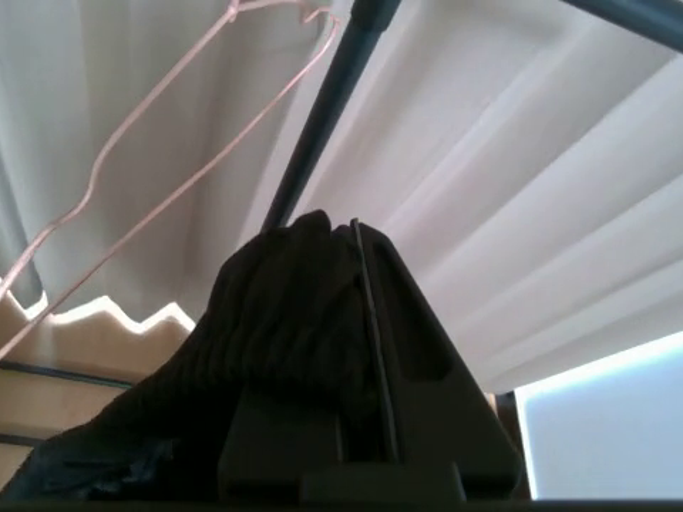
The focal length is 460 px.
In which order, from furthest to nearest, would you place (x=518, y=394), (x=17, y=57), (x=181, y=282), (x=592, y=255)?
(x=518, y=394) > (x=181, y=282) > (x=592, y=255) > (x=17, y=57)

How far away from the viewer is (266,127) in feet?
2.11

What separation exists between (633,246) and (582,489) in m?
0.74

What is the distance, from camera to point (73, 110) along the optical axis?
654 millimetres

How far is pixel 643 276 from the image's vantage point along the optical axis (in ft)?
3.10

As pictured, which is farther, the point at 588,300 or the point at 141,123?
the point at 588,300

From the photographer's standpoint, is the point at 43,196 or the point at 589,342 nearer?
the point at 43,196

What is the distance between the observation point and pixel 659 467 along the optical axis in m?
1.08

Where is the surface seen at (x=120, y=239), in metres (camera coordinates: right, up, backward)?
(-0.465, 0.035, -0.938)

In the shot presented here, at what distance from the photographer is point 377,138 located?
2.282 ft

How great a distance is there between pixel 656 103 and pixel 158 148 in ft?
2.26

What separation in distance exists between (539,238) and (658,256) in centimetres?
22.3

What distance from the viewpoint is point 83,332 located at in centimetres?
119.3

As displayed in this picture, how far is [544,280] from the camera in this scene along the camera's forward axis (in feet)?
3.24

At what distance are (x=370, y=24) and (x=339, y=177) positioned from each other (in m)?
0.53

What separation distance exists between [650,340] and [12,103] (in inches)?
54.18

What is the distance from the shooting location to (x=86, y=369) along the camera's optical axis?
1148 mm

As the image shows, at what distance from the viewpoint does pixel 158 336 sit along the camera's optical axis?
1.27 metres

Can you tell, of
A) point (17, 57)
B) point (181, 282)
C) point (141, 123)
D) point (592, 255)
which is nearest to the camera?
point (17, 57)

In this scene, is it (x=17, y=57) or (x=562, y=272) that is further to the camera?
(x=562, y=272)

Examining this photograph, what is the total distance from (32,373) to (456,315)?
3.485 feet

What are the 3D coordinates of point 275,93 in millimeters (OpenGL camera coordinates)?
(-86, 212, -597)

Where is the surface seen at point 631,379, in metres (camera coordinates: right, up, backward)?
(0.720, -0.307, -1.203)
